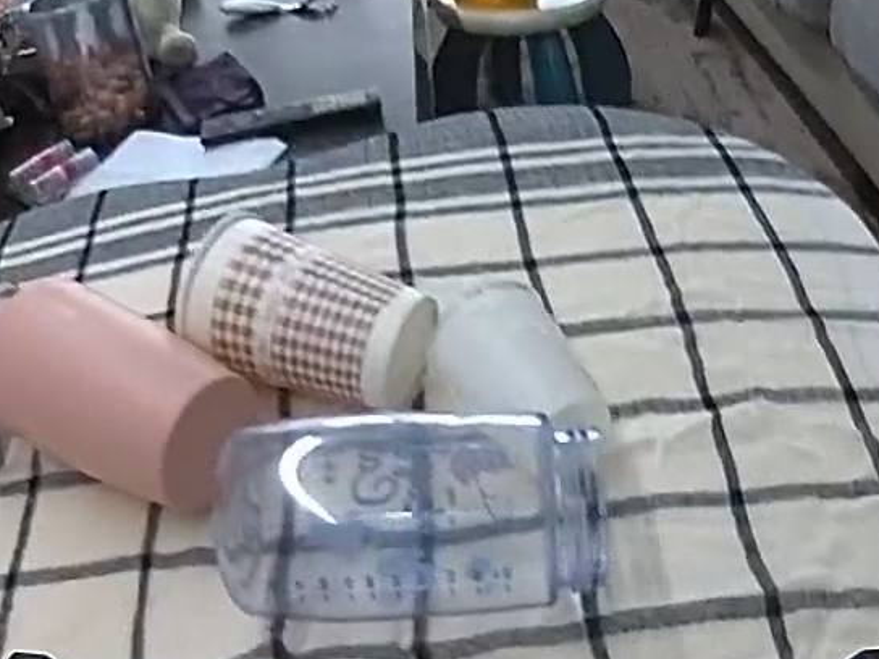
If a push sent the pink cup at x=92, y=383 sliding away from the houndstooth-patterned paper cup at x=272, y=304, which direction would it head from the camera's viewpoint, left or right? left
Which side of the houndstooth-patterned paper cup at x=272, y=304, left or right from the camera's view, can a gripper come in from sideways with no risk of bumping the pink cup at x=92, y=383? right
